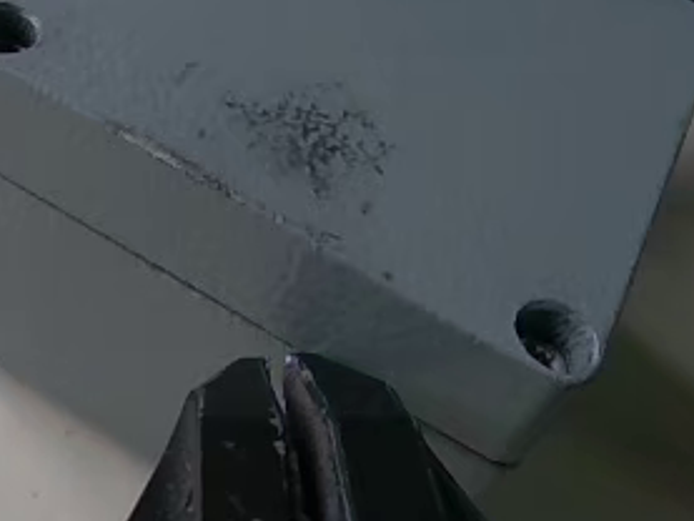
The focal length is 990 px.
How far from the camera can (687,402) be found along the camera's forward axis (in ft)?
0.572

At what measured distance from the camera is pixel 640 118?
11.7 centimetres

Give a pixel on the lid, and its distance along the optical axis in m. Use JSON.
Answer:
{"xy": [387, 36], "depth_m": 0.113}

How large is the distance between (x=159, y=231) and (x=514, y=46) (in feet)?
0.156

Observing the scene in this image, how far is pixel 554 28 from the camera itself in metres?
0.123

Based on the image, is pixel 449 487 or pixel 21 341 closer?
pixel 449 487

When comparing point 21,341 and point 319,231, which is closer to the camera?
point 319,231

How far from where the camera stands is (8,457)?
13.3 cm

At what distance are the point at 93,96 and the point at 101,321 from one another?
31mm

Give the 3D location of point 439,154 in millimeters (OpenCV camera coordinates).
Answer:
(9, -11, 104)

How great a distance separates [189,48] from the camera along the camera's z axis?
0.337 feet

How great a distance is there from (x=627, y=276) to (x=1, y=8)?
0.068 metres

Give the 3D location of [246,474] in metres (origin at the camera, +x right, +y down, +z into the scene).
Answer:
(-0.008, 0.017, 0.079)

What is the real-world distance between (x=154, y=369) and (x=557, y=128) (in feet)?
0.174

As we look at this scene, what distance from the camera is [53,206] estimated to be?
104 millimetres

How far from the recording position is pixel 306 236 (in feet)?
0.303

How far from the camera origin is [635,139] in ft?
0.375

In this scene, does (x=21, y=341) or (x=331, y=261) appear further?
(x=21, y=341)
